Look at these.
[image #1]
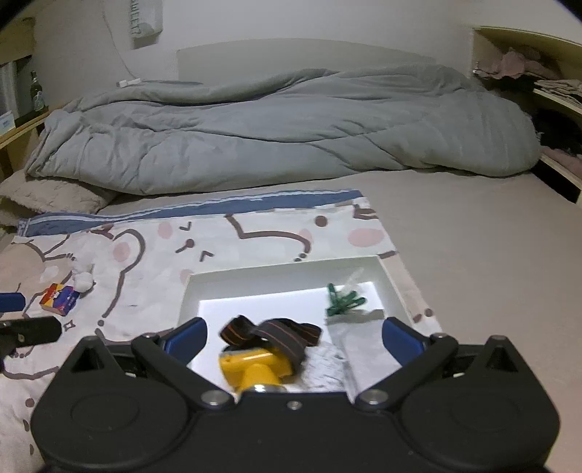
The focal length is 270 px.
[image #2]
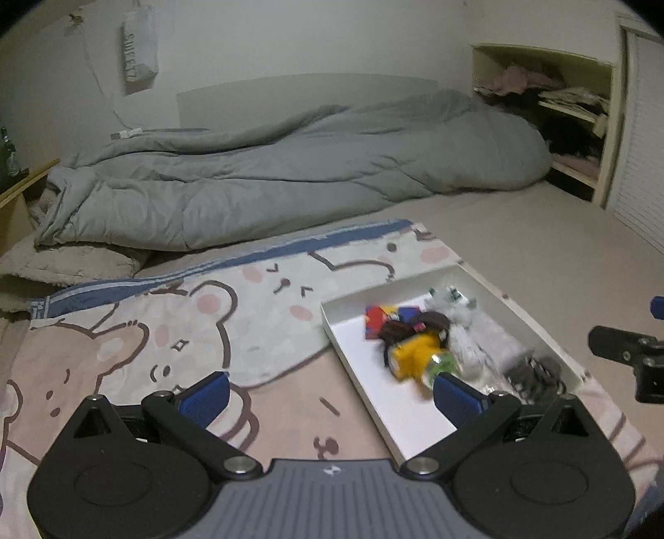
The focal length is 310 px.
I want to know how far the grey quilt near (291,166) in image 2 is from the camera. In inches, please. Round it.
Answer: Approx. 31 inches
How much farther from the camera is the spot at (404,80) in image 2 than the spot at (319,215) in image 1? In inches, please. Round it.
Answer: 24 inches
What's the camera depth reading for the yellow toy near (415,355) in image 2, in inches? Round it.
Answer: Approx. 15 inches
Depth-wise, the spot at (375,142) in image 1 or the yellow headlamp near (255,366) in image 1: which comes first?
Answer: The yellow headlamp near (255,366) in image 1
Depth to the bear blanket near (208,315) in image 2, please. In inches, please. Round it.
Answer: Approx. 21 inches
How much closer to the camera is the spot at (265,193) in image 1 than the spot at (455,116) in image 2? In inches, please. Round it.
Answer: 17 inches
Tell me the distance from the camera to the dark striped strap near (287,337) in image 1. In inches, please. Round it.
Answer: Approx. 10 inches
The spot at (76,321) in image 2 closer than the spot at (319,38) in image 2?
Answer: Yes
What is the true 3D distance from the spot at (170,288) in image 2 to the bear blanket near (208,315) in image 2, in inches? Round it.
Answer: Approx. 5 inches
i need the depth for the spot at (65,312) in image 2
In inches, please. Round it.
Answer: Approx. 20 inches
